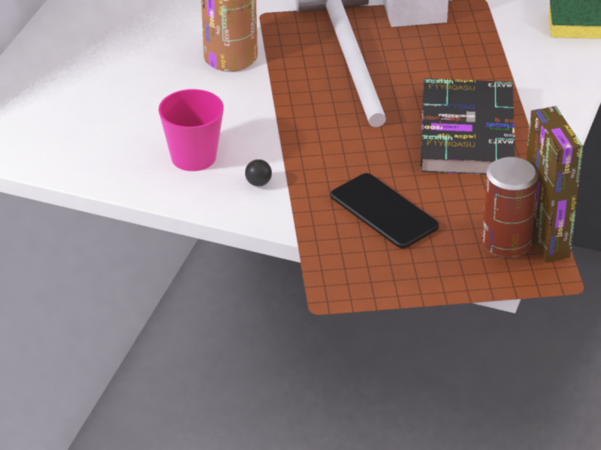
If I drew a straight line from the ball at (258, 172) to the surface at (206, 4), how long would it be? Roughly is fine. 1 foot
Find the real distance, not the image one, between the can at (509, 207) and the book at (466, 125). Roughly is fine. 1 foot
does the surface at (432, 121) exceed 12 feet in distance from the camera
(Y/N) N
